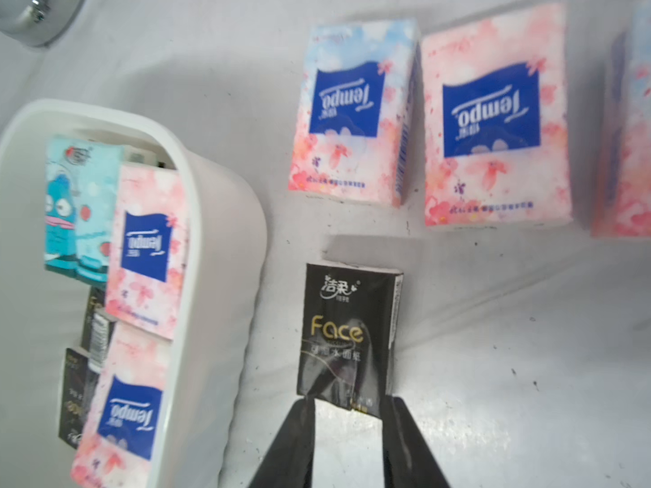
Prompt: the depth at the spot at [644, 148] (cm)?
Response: Roughly 8.7 cm.

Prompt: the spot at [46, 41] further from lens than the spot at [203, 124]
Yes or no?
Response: Yes

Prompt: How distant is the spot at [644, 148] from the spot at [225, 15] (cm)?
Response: About 22.5 cm.

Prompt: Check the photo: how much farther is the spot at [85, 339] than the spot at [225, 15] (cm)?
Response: 4.5 cm behind.

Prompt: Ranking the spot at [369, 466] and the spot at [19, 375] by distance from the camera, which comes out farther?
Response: Farther: the spot at [19, 375]

